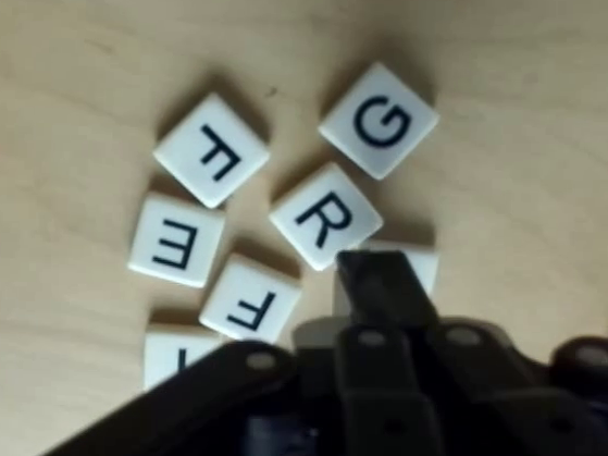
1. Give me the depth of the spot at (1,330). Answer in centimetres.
18.7
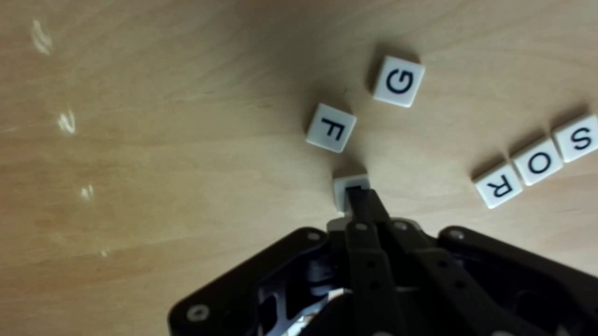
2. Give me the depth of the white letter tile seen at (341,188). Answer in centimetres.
17.0
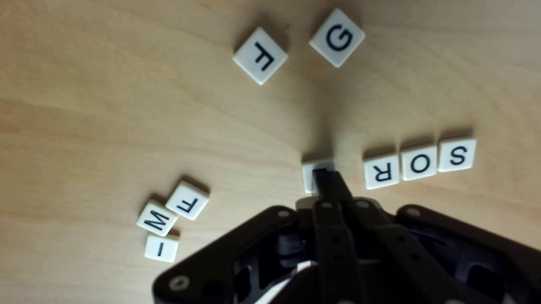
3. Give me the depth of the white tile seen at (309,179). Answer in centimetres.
17.4
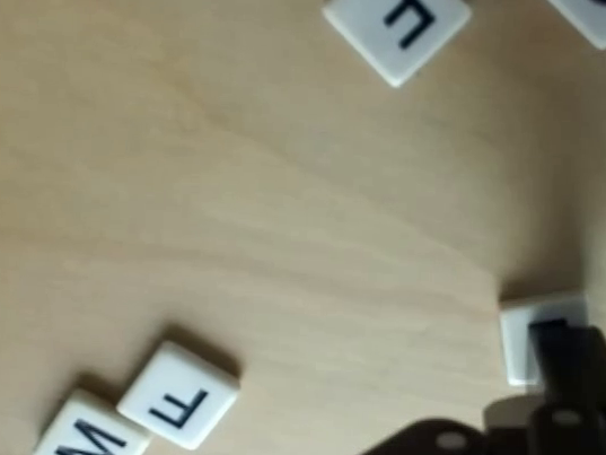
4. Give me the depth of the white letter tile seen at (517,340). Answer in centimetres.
16.7
